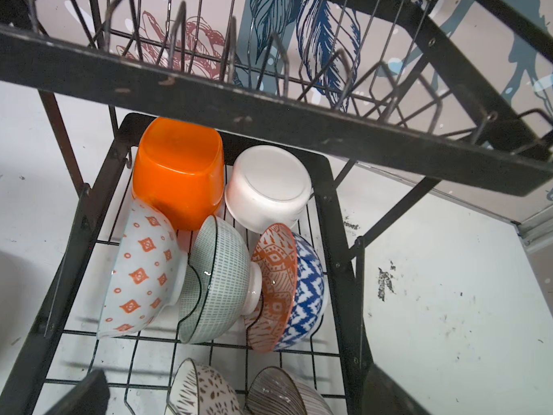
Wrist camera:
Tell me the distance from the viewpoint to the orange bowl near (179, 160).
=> 279 mm
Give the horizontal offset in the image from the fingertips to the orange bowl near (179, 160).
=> Left: 54 mm
